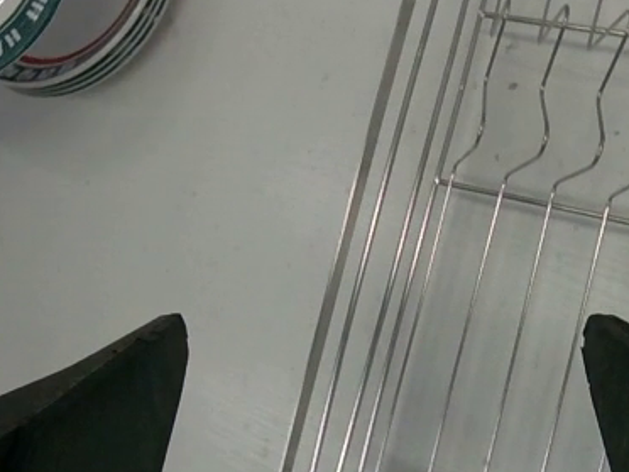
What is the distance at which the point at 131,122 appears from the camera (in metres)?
0.515

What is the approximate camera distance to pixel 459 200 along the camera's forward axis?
41.1 cm

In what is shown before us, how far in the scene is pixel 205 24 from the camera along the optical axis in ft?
1.648

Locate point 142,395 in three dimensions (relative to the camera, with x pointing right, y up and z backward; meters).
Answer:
(-0.031, -0.029, -0.128)

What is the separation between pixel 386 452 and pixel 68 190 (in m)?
0.310

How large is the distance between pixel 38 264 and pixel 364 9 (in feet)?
1.018

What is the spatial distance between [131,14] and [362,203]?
8.41 inches

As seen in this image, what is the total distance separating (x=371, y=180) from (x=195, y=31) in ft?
0.604

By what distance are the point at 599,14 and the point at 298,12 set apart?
8.07 inches

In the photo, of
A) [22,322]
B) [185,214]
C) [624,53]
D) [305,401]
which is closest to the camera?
[624,53]

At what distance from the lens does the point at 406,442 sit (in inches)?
15.84

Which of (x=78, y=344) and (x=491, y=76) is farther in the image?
(x=78, y=344)

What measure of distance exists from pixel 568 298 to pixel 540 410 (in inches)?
2.63

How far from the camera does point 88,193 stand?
20.50 inches

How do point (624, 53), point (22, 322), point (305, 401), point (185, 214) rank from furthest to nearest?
point (22, 322)
point (185, 214)
point (305, 401)
point (624, 53)

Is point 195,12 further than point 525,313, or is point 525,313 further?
point 195,12

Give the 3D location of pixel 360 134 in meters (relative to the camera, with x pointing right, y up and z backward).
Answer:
(0.032, 0.068, -0.442)

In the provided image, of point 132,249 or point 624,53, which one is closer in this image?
point 624,53

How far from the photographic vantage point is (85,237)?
0.516 metres

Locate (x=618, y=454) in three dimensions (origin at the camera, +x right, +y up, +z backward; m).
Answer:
(0.059, -0.042, -0.123)

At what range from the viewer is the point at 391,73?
439 millimetres

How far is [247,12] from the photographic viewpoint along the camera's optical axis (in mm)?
490

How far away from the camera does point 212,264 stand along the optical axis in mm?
472
